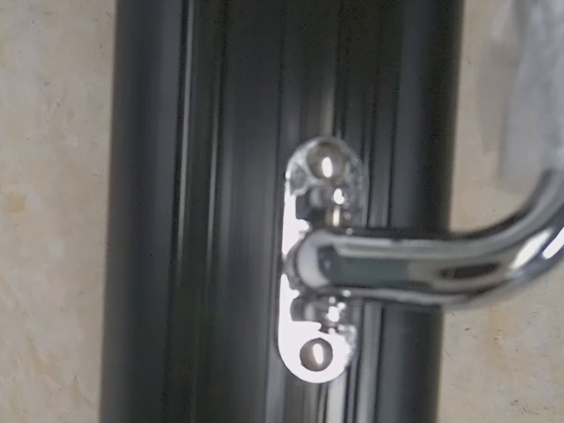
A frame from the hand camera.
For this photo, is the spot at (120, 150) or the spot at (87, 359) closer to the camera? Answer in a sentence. Of the two, the spot at (120, 150) and the spot at (87, 359), the one nearest the camera is the spot at (120, 150).
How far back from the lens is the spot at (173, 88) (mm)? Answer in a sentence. Along the camera's viewing axis, the spot at (173, 88) is 86 mm out.
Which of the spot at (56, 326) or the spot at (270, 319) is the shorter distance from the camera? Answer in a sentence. Looking at the spot at (56, 326) and the spot at (270, 319), the camera sits closer to the spot at (270, 319).
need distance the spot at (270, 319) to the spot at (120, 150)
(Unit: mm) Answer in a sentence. The vector from the spot at (270, 319) to the spot at (120, 150) has a length of 36 mm.
